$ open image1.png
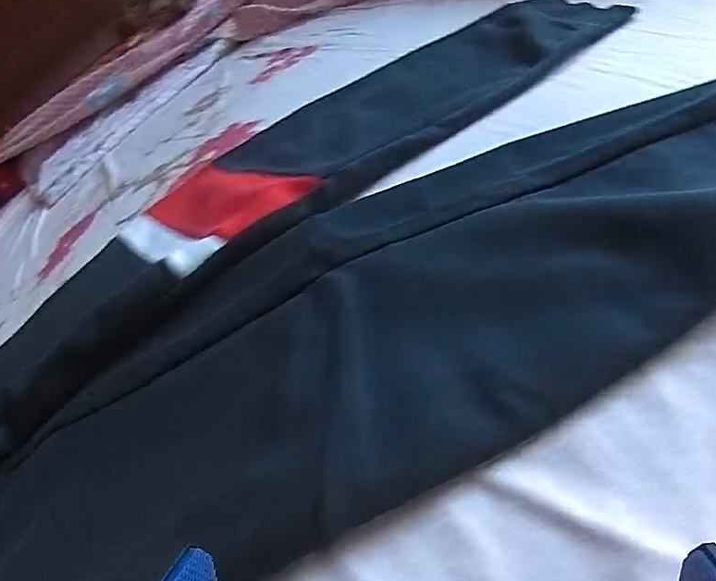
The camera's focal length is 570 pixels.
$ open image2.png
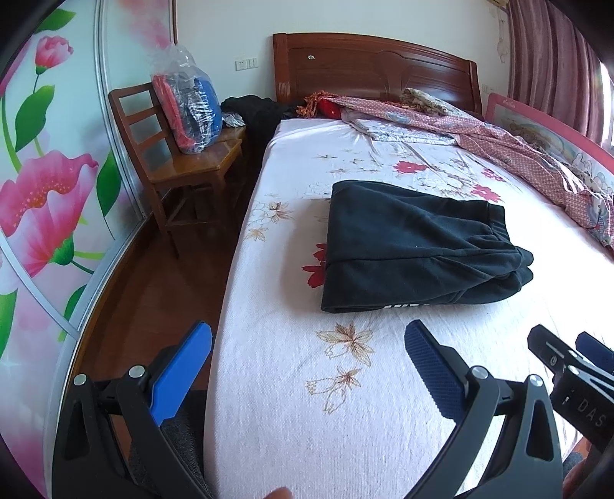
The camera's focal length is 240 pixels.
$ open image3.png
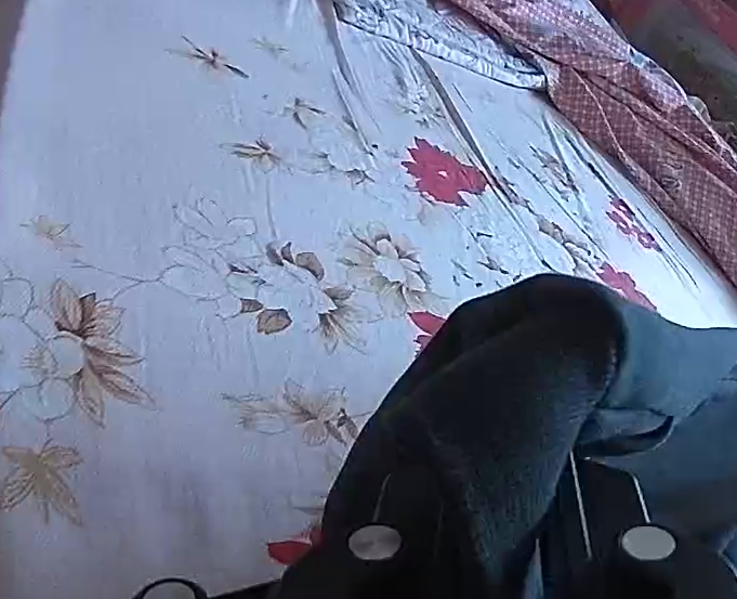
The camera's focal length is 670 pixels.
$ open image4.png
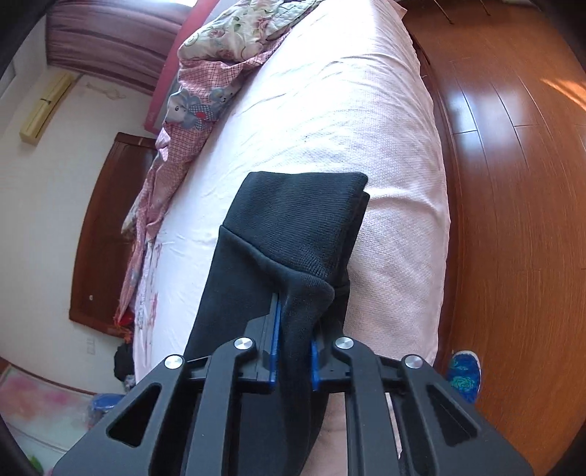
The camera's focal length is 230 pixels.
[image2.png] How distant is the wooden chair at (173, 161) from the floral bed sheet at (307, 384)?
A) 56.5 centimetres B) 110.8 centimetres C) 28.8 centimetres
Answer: B
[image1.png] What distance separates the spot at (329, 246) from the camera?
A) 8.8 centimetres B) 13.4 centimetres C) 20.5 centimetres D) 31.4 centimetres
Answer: D
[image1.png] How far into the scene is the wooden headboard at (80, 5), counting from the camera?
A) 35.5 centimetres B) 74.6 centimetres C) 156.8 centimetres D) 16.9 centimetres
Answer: C
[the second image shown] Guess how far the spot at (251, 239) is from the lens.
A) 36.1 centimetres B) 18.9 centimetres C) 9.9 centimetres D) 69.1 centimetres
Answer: A
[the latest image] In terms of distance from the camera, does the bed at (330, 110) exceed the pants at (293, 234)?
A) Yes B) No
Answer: A
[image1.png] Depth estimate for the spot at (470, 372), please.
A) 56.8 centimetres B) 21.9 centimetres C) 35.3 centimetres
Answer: B
